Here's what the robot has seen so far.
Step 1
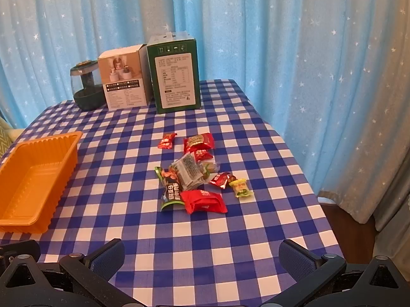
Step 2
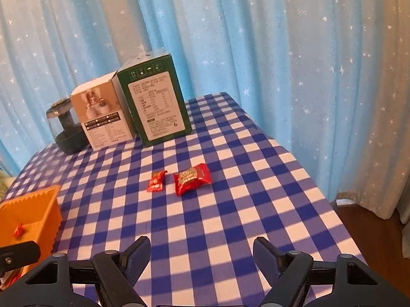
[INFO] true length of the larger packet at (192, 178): 6 centimeters.
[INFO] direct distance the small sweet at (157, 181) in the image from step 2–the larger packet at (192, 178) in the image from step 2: 8 centimeters.
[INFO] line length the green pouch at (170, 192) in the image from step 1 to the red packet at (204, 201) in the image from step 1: 6 centimeters.
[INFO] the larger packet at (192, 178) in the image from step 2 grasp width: 4 centimeters.
